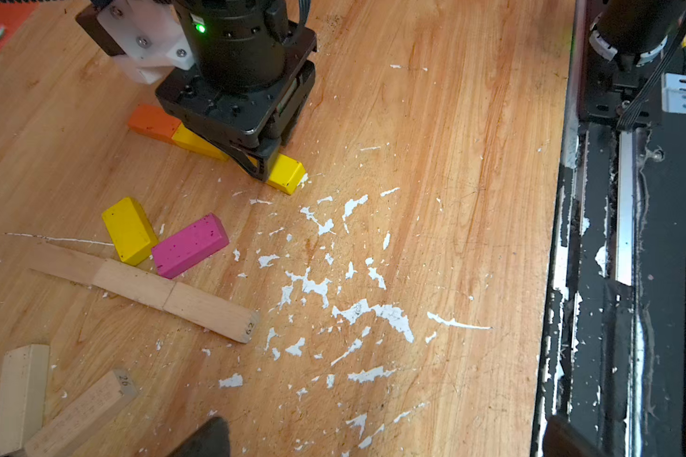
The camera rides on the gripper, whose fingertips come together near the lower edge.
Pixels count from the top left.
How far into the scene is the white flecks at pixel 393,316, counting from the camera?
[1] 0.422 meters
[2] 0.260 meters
2
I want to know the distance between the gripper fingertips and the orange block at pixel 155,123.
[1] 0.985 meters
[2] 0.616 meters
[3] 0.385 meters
3
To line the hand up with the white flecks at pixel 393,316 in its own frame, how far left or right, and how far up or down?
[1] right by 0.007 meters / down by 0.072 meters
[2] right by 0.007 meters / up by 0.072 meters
1
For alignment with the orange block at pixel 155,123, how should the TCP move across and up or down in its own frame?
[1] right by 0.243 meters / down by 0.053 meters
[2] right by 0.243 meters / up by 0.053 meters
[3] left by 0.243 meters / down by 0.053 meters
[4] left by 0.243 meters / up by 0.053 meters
4
